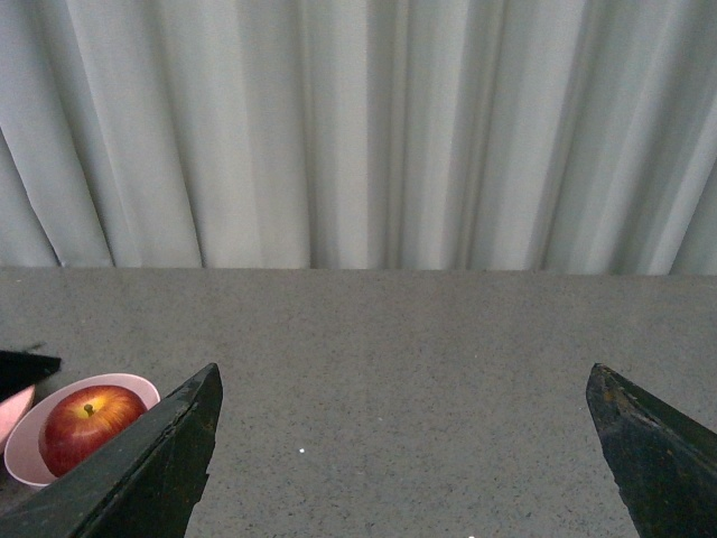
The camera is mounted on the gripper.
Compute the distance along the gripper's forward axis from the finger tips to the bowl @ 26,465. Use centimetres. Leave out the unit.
16.7
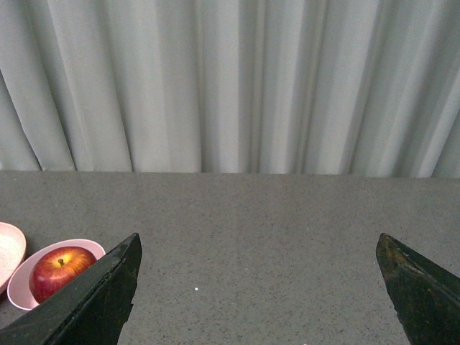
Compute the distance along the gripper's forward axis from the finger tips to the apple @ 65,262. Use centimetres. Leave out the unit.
17.5
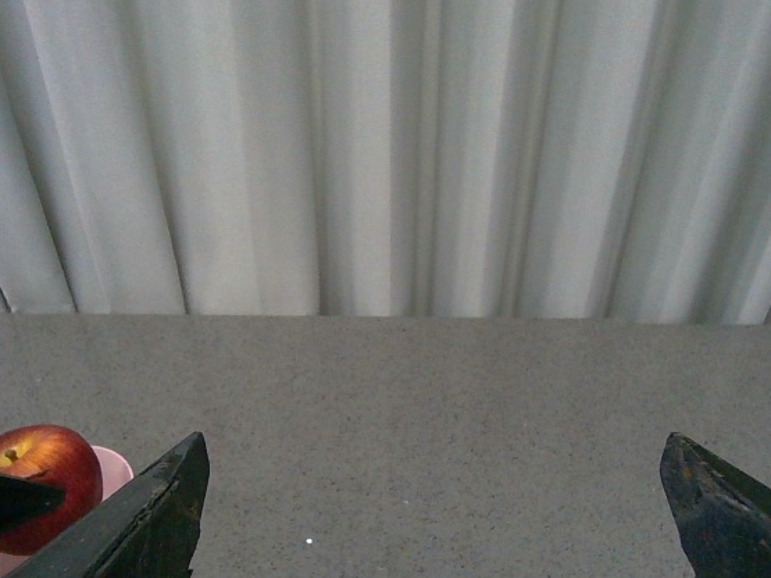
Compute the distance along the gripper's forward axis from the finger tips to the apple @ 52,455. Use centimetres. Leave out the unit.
18.6
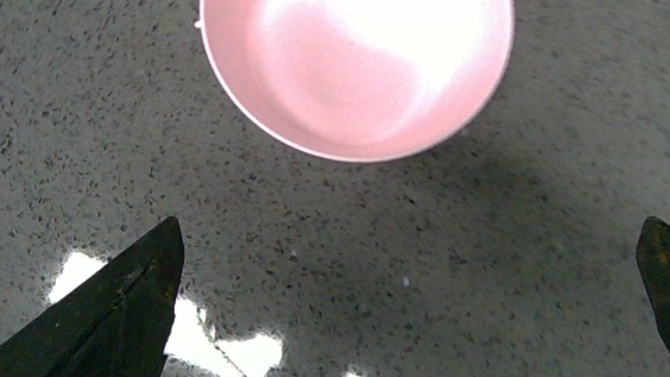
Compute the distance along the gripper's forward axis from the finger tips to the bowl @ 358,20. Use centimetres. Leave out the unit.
16.7
